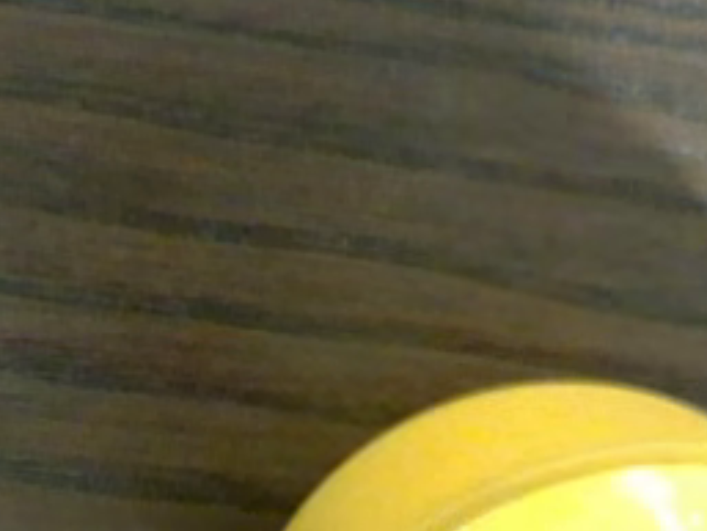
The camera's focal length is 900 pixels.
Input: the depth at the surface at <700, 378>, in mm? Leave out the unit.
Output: 106
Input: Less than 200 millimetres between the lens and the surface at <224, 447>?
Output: Yep
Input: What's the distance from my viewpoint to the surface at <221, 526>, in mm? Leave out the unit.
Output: 96
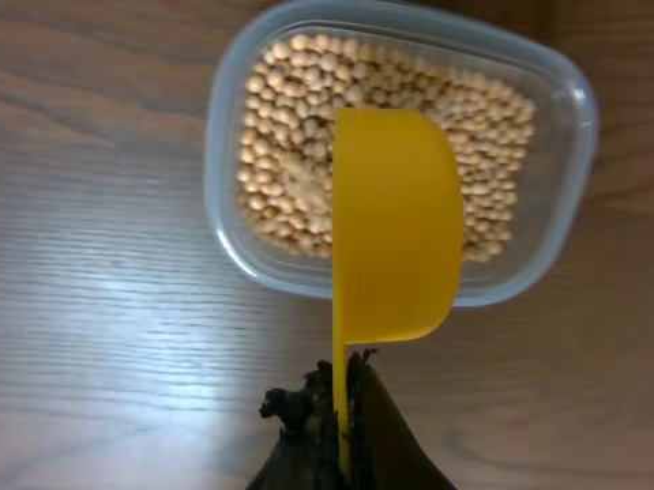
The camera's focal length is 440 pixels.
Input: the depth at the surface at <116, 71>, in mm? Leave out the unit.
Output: 214
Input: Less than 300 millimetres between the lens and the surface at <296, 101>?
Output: Yep
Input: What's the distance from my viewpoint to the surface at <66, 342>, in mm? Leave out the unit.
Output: 259
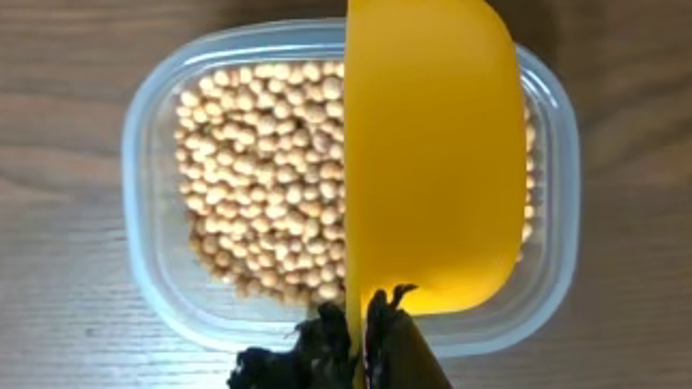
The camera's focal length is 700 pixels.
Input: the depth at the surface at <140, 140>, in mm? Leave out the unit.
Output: 247
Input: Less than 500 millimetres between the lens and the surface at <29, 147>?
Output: Yep
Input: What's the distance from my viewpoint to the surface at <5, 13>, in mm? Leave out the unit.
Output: 309
